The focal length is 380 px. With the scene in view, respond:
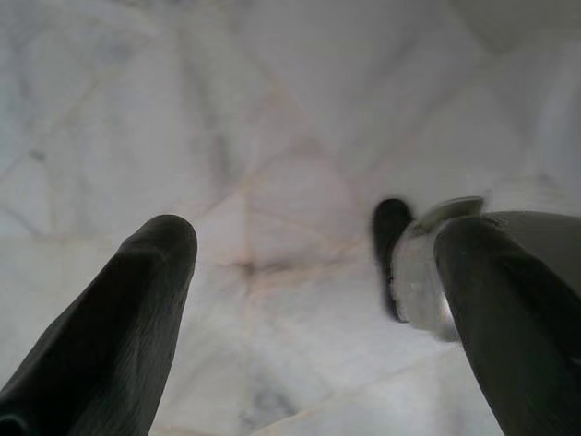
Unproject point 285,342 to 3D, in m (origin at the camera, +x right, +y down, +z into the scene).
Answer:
(-0.009, 0.207, 0.617)

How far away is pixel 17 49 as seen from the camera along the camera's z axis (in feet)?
2.549

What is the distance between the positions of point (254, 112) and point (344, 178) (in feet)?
0.608

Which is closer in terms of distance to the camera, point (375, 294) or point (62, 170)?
point (375, 294)

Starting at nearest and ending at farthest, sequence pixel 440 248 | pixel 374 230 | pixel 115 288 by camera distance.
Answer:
pixel 115 288 < pixel 440 248 < pixel 374 230

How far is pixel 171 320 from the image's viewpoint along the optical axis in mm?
81

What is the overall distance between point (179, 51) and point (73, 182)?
1.014 ft

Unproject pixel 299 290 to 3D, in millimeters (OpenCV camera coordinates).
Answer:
(14, 119, 609)

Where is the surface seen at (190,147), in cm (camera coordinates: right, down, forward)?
(-17.1, -12.1, 63.2)

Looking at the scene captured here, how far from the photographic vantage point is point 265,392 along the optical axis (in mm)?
627

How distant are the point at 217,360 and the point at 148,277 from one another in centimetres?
62.4

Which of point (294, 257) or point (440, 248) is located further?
point (294, 257)

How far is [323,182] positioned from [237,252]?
0.606 feet

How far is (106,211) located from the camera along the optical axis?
0.664 metres

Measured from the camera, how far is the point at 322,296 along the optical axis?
0.603 m

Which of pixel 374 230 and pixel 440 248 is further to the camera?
pixel 374 230

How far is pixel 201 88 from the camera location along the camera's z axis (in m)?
0.629

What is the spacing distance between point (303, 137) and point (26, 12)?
68.9 cm

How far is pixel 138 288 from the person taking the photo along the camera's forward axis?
68 mm

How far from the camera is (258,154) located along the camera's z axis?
0.611 metres

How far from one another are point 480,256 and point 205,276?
594 mm

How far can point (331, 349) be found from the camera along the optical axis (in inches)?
23.82

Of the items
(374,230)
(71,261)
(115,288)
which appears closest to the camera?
(115,288)
